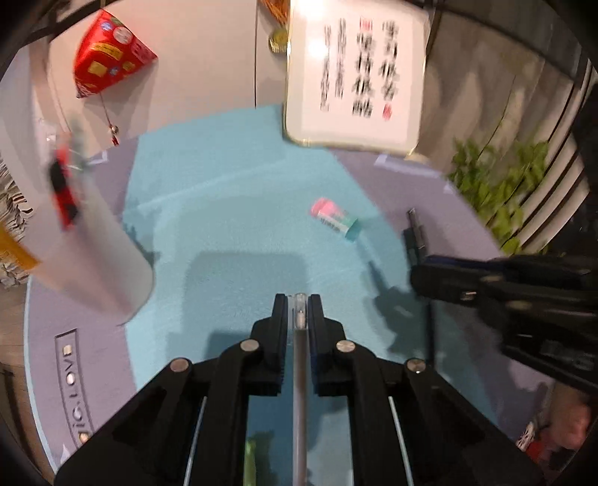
Query: Which is closest to the camera between the point at (432, 348) and the point at (253, 370)?
Result: point at (253, 370)
Query: From where this photo was taken, how far away is the point at (369, 296)? Measure in m. Number only.
Result: 0.171
Query: i need the depth for the point at (351, 122)
Measure in m. Number only.
Result: 0.264
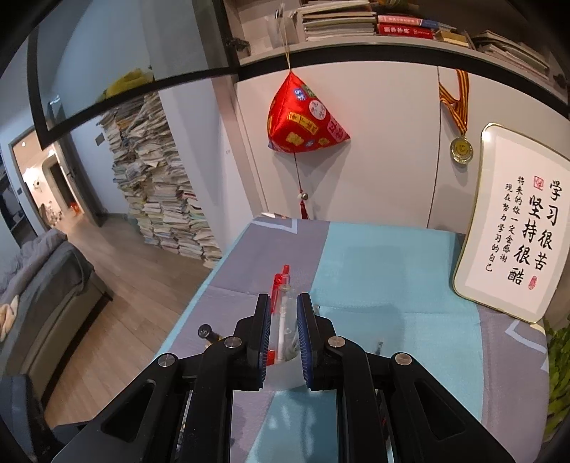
Query: Which is closest to the camera between the point at (181, 260) and the point at (194, 167)?
Result: point at (194, 167)
Query: From where this photo was taken, how far away is the point at (296, 220)? Measure in m. Number only.
Result: 0.445
Query: i need the depth for the point at (155, 196)
Measure in m. Number only.
Result: 1.052
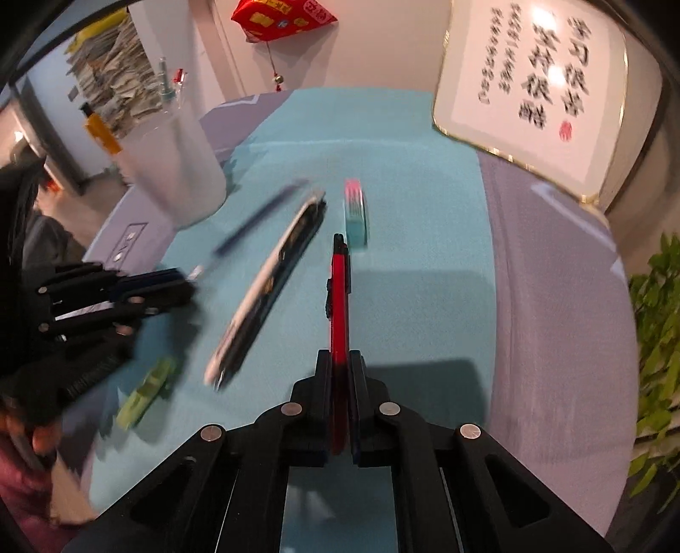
Query: Which is closest to the camera between the point at (480, 411) and the point at (511, 287)?
Result: point at (480, 411)
Query: From where this photo was taken, how far away is the point at (347, 344)? Measure in m. Number only.
Result: 0.127
Query: i need the depth for the point at (367, 404)
Measure in m. Number only.
Result: 0.082
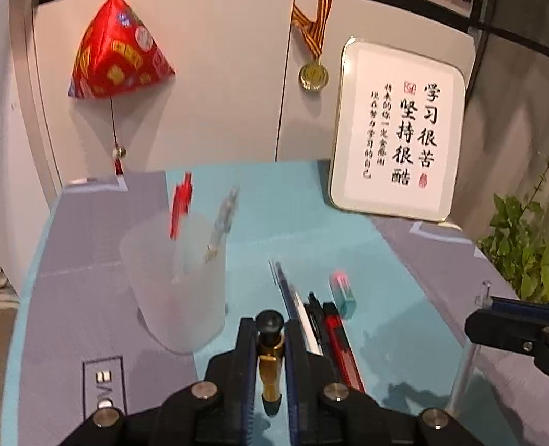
Query: Which is closest to the camera between the point at (260, 104) and the point at (480, 157)?
Result: point at (260, 104)
Query: From where this photo was taken, how far away is the point at (533, 350)? Measure in m. Number only.
Result: 0.104
Query: i need the depth for the point at (201, 409)
Measure in m. Number only.
Result: 0.070
